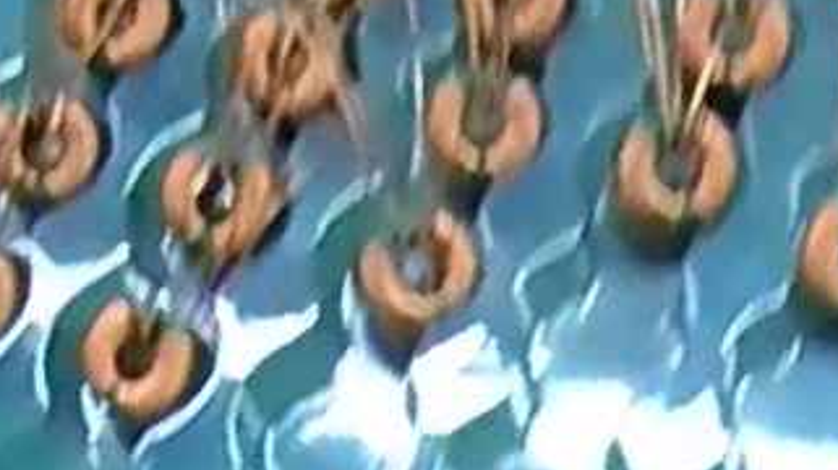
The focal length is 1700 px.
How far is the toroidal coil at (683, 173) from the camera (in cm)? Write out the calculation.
Edges: (682, 119), (682, 250)
True size ~ 2.3 cm
Size in pixels = 250 - 119 = 131 px
Distance from the camera = focal length * true size / size in pixels = 1700 * 2.3 / 131 = 29.8 cm
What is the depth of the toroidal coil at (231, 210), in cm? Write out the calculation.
Edges: (157, 203), (288, 203)
True size ~ 2.3 cm
Size in pixels = 288 - 157 = 131 px
Distance from the camera = focal length * true size / size in pixels = 1700 * 2.3 / 131 = 29.8 cm
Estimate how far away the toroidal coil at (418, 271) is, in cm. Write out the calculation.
Edges: (361, 300), (477, 246)
True size ~ 2.2 cm
Size in pixels = sqrt((477 - 361)**2 + (300 - 246)**2) = 128 px
Distance from the camera = focal length * true size / size in pixels = 1700 * 2.2 / 128 = 29.2 cm
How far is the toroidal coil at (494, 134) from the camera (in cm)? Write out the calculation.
Edges: (424, 128), (545, 128)
True size ~ 2.2 cm
Size in pixels = 545 - 424 = 121 px
Distance from the camera = focal length * true size / size in pixels = 1700 * 2.2 / 121 = 30.9 cm
